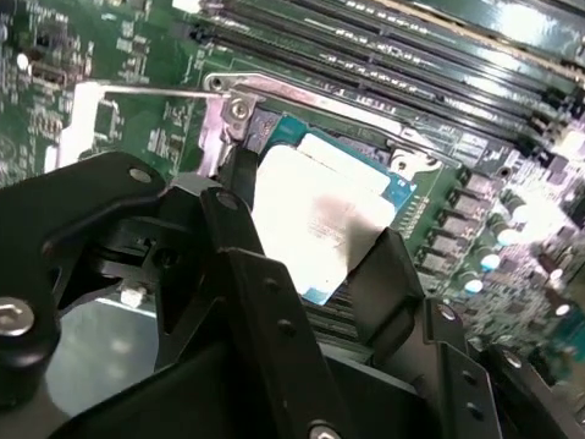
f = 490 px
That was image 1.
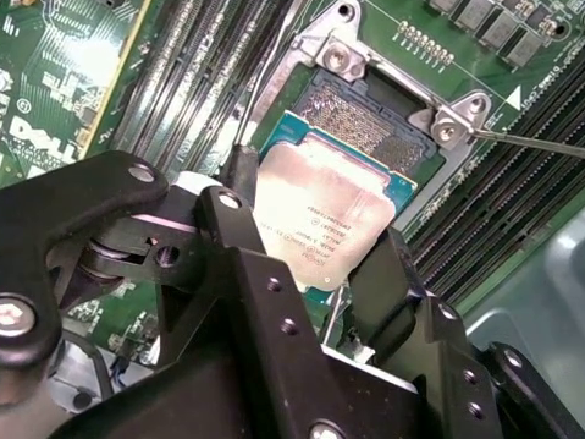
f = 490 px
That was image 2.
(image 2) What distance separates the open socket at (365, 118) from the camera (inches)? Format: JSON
{"estimate_in": 7}
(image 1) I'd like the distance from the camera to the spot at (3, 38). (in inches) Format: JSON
{"estimate_in": 7}
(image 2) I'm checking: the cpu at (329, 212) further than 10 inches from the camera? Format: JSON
{"estimate": false}
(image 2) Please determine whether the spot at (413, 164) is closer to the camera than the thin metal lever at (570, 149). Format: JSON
{"estimate": false}
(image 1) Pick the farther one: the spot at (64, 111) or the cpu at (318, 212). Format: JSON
{"estimate": "spot at (64, 111)"}
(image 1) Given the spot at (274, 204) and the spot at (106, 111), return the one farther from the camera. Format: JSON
{"estimate": "spot at (106, 111)"}
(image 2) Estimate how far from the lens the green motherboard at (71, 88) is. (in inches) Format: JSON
{"estimate_in": 7}
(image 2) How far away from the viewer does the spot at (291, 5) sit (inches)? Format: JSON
{"estimate_in": 6}
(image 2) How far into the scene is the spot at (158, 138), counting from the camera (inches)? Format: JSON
{"estimate_in": 7}
